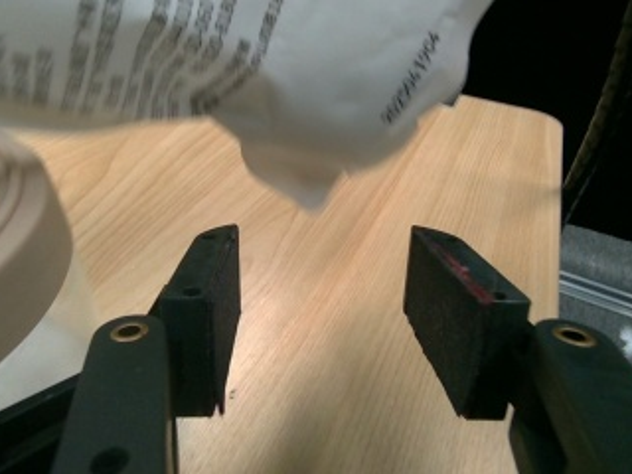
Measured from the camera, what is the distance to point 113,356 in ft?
0.195

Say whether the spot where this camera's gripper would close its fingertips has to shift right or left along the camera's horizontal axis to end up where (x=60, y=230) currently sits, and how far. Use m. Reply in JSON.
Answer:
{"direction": "left", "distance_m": 0.054}

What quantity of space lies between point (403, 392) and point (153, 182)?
177mm

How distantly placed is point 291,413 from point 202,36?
0.121 metres

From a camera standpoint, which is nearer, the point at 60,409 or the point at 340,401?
the point at 60,409

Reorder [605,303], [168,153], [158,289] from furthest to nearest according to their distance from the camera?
1. [605,303]
2. [168,153]
3. [158,289]

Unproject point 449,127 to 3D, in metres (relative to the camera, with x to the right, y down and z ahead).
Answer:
(0.101, -0.084, 0.337)

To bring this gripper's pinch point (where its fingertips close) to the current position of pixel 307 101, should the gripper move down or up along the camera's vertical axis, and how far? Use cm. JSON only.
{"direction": "up", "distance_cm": 3.4}

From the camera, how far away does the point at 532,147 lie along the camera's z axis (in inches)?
12.58

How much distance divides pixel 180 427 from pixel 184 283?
86 mm

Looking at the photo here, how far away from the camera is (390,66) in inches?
3.40

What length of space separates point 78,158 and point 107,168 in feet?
0.079

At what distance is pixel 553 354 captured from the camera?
0.212 feet

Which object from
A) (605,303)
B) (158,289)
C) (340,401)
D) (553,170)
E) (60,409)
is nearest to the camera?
(60,409)

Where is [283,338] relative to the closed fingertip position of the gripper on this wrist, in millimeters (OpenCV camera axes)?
(-14, 33, 56)

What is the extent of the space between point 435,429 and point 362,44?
126mm

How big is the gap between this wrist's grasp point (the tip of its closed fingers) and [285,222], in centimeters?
11.6

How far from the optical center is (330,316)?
18.2 centimetres

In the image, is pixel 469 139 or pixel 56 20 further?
pixel 469 139

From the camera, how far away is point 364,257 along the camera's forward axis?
0.212 meters

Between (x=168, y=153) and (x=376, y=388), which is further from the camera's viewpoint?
(x=168, y=153)

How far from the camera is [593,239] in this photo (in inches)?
47.68

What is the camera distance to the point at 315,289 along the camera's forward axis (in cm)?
19.2

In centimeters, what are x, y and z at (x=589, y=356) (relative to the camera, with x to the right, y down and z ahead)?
(3.9, 1.7, 6.4)

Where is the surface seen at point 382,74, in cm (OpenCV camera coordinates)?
(1.3, -3.2, 8.6)

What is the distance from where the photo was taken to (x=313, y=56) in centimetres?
8.1

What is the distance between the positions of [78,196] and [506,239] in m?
0.233
